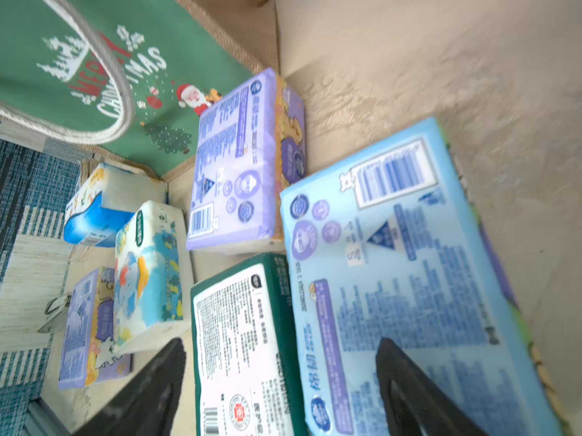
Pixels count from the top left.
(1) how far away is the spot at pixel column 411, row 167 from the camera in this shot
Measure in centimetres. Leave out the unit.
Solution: 12.3
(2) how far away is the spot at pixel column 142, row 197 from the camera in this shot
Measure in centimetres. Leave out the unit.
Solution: 33.4
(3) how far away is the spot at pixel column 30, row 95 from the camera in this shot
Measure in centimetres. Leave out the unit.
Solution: 21.9
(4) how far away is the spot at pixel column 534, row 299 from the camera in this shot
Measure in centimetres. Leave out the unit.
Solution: 13.2
